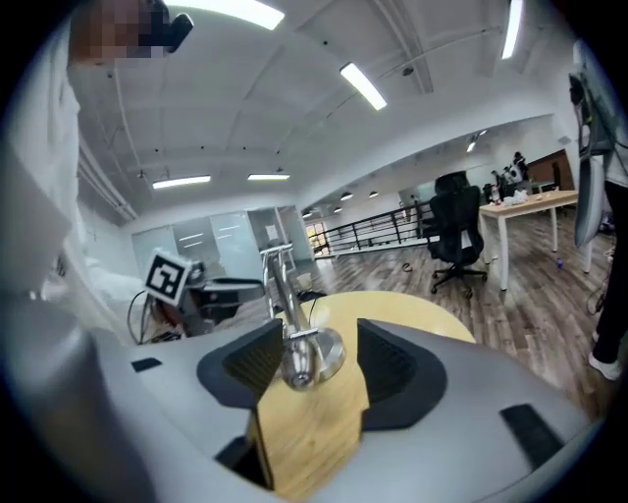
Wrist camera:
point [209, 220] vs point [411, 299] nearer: point [411, 299]
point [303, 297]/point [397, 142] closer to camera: point [303, 297]
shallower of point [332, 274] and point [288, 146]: point [332, 274]
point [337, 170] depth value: 13.8ft
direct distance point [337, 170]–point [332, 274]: 10.2ft
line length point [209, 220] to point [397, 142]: 17.5ft
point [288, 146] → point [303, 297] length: 13.5ft
